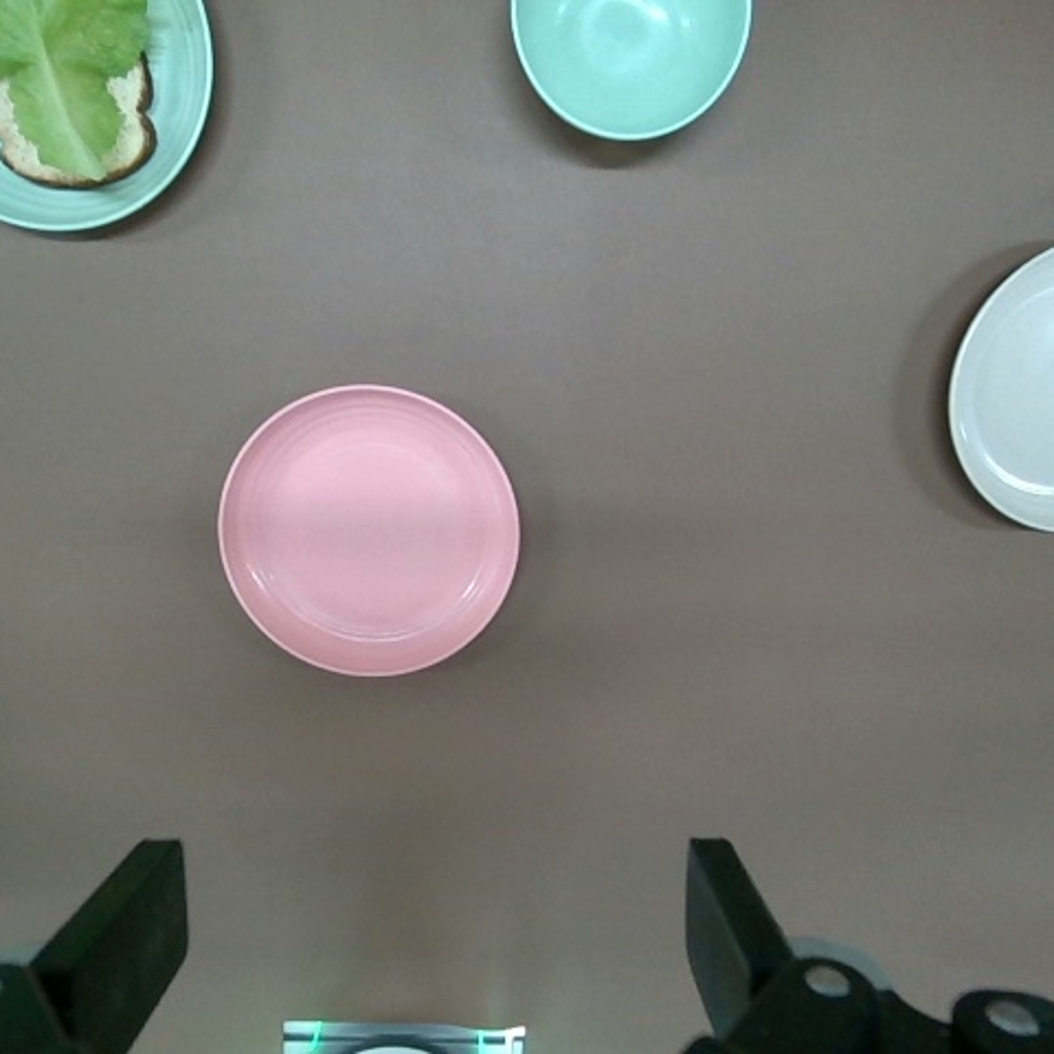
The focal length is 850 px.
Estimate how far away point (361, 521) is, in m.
0.581
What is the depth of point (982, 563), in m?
0.606
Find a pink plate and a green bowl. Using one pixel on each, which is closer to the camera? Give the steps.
Pink plate: pixel (369, 517), depth: about 58.1 cm
Green bowl: pixel (624, 66), depth: about 51.5 cm
Depths: 51.5 < 58.1
Closer: green bowl
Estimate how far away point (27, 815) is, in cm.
62.3
